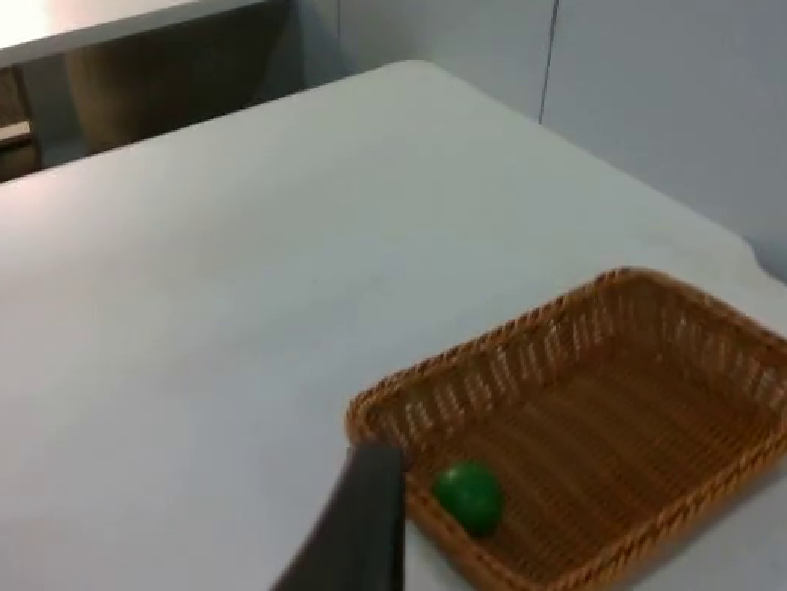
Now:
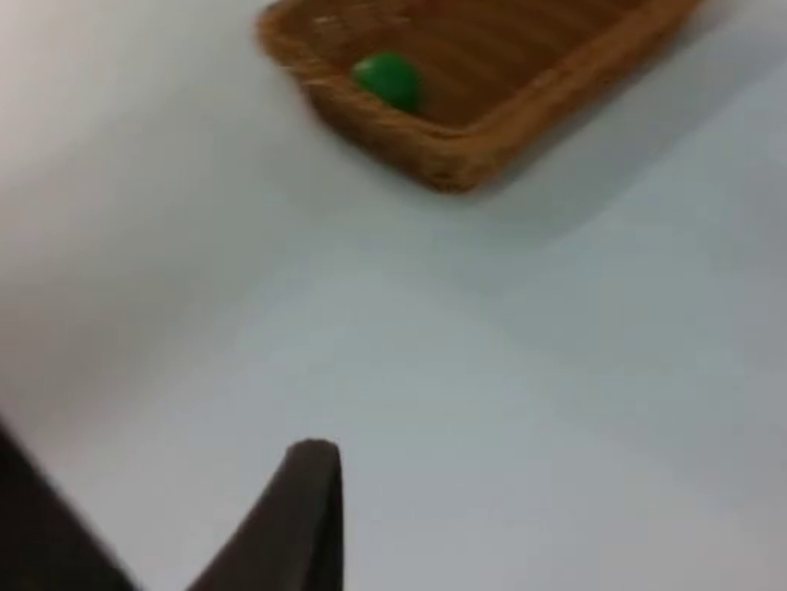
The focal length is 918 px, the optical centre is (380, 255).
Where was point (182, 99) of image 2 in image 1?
[265, 461]
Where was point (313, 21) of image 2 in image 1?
[402, 409]
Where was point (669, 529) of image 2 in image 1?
out of view
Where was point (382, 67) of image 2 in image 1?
[466, 477]
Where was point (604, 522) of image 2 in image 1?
out of view
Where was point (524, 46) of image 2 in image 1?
[608, 459]
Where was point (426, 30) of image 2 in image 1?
[511, 423]
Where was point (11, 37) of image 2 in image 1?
[116, 363]
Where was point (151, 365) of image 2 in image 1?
out of view
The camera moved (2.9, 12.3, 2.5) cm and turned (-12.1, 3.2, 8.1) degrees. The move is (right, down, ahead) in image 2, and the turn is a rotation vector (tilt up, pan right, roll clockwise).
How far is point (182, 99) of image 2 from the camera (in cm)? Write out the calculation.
Same point in image 1: (265, 461)
Lens distortion: small
Corrected for the turn = (265, 461) rotated by (12.1, -3.2, -8.1) degrees = (232, 283)
Shift in y = 283 − 99 = 184 px
Pixels from centre = 283 − 255 = 28 px
Depth = (focal length × move down − pixels from centre × move ahead) ÷ shift = (918 × 12.3 − 28 × 2.5) ÷ 184 = (11291.4 − 70) ÷ 184 = 11221.4 ÷ 184 = 61.0 cm
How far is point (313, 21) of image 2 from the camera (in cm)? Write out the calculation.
Same point in image 1: (402, 409)
Lens distortion: small
Corrected for the turn = (402, 409) rotated by (12.1, -3.2, -8.1) degrees = (358, 213)
Shift in y = 213 − 21 = 192 px
Pixels from centre = 213 − 255 = -42 px
Depth = (focal length × move down − pixels from centre × move ahead) ÷ shift = (918 × 12.3 − (-42) × 2.5) ÷ 192 = (11291.4 − (-105)) ÷ 192 = 11396.4 ÷ 192 = 59.4 cm
